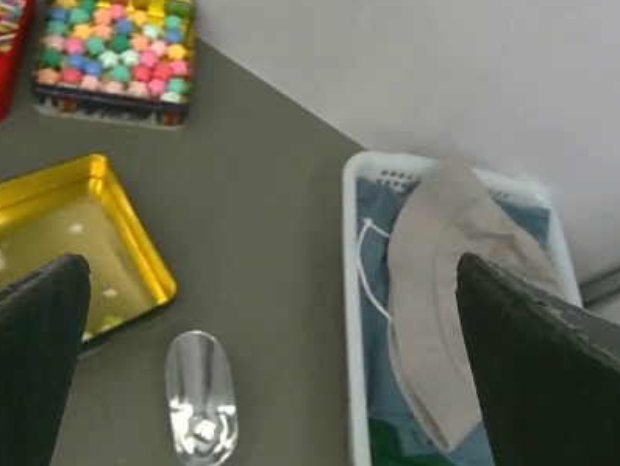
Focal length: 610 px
1. Camera-to-spot at pixel (333, 241) range? Roughly is fine. Answer in a sentence.
The distance between the lens and the spot at pixel (333, 241) is 72 centimetres.
2. depth from camera for the spot at pixel (395, 30)
Roughly is fine. Answer in a sentence.
From the lens, the spot at pixel (395, 30) is about 64 centimetres away.
3. Is it more than 80 centimetres from the camera to the spot at pixel (617, 160)?
no
